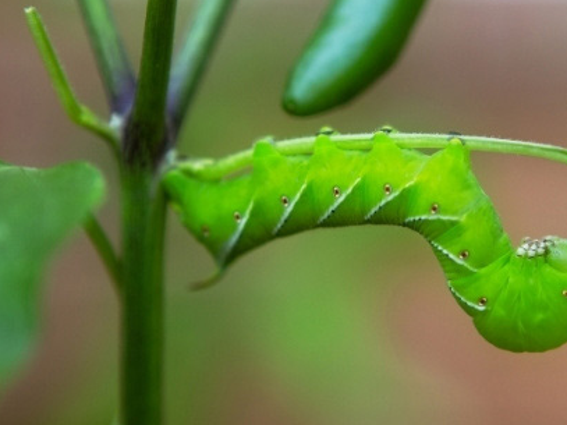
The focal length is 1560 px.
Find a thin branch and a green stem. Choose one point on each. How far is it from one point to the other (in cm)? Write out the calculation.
Thin branch: at (64, 82), depth ≈ 19.0 cm
Green stem: at (413, 140), depth ≈ 19.8 cm
Gap in the image plane ≈ 4.3 cm
Depth gap = 19.8 - 19.0 = 0.8 cm
Straight-line distance = √(gap in the image plane² + depth gap²) = √(4.3² + 0.8²) = 4.4 cm
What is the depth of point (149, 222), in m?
0.196
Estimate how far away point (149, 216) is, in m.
0.196
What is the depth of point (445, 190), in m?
0.245
